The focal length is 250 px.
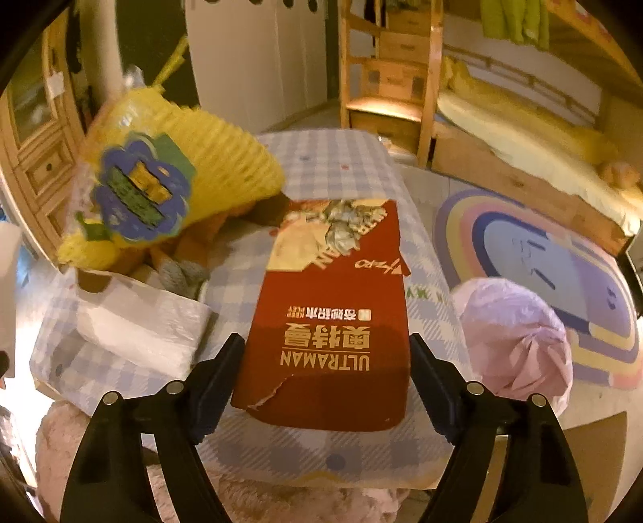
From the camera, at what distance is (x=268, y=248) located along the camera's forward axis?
19.6cm

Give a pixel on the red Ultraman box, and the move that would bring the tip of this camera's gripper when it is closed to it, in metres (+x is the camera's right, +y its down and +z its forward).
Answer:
(330,334), offset (0.001, -0.007, -0.010)

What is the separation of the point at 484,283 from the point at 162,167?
16.91 inches

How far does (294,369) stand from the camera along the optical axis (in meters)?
0.109

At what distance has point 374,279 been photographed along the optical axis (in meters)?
0.139

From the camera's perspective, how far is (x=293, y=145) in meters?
0.343

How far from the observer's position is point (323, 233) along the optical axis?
0.164m

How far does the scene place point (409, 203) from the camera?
25.9cm

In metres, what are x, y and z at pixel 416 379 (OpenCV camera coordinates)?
(0.039, 0.045, 0.094)

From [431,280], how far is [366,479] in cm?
14.5

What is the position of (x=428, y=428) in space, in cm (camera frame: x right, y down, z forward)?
(5.6, 8.4, 10.6)

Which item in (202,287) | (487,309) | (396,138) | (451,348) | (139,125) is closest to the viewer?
(139,125)

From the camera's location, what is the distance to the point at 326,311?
127mm

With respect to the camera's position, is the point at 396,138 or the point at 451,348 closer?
the point at 451,348

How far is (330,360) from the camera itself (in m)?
0.111

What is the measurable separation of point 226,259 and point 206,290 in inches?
1.27

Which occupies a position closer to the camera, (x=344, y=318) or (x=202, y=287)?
(x=344, y=318)

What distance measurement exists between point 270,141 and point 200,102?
3.359 ft
